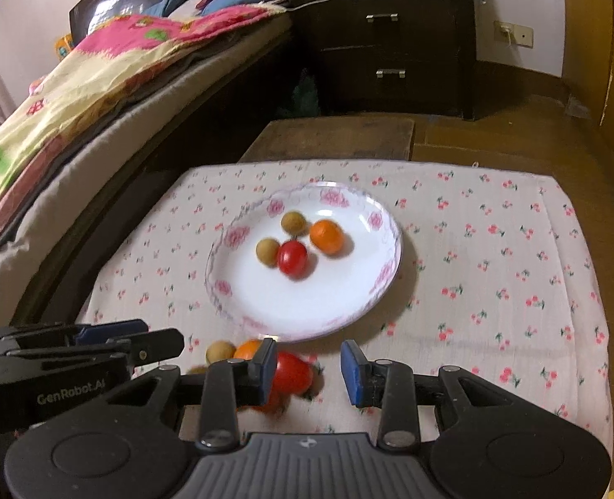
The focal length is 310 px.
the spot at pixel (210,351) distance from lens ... 25.2 cm
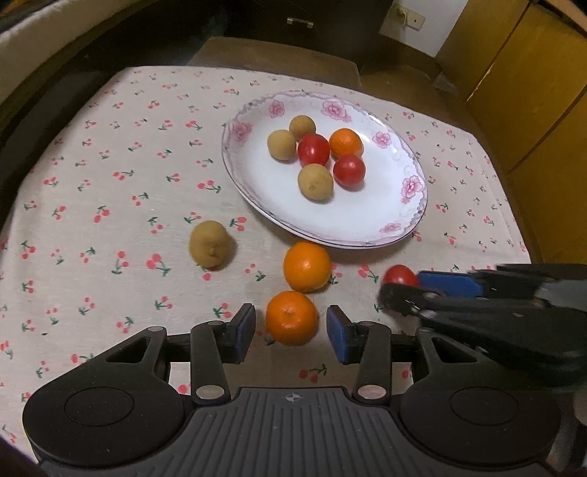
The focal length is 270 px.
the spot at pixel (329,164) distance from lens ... 25.7 cm
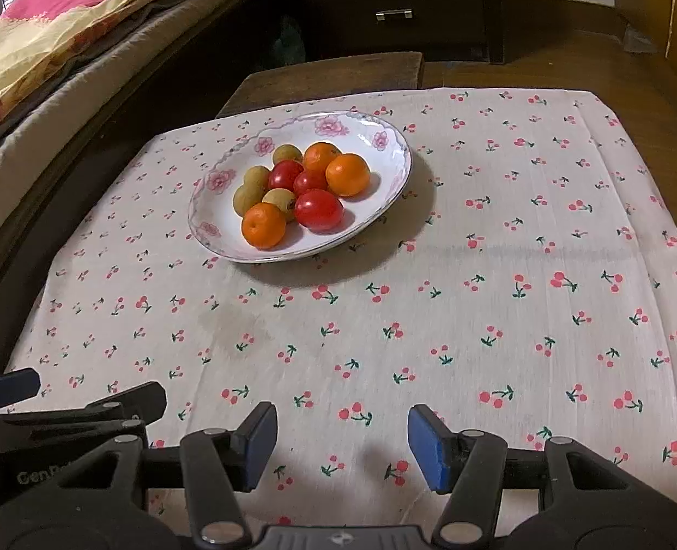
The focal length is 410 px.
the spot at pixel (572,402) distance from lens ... 19.6 cm
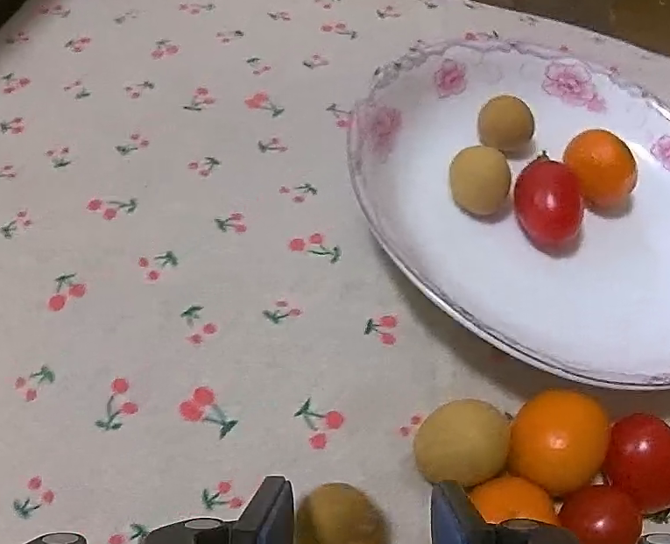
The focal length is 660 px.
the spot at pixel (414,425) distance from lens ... 21.9 cm
